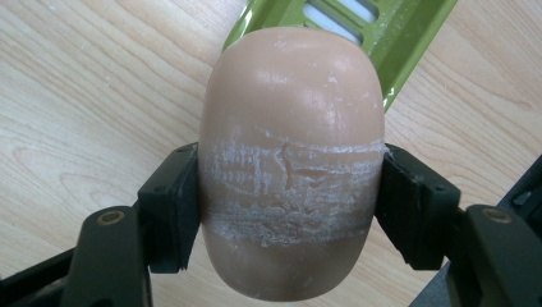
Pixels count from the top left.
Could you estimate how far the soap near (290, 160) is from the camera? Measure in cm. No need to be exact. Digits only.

7

